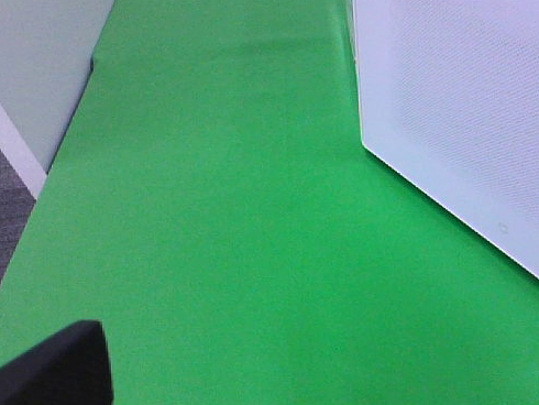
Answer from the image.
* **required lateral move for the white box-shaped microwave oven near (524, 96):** right
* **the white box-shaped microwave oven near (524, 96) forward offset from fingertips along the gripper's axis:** 25 cm
